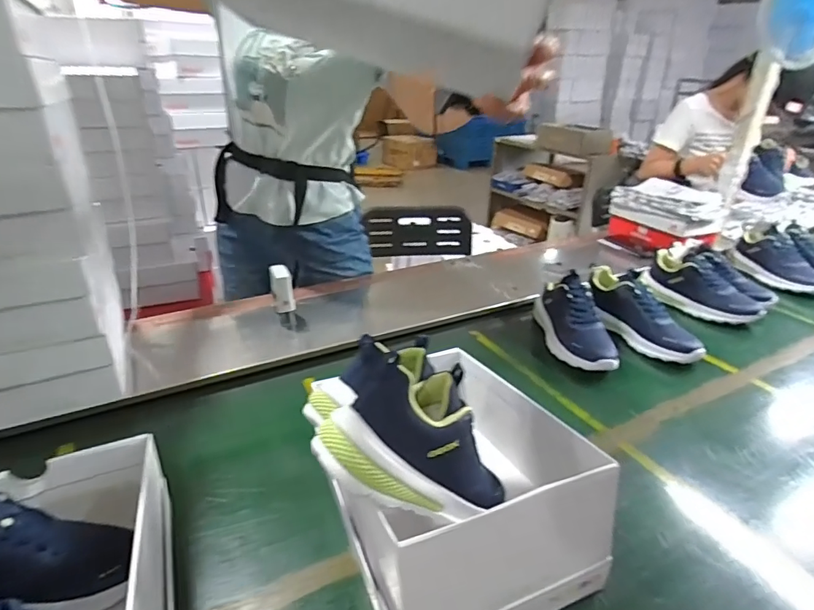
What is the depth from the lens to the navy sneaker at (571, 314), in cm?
91.8
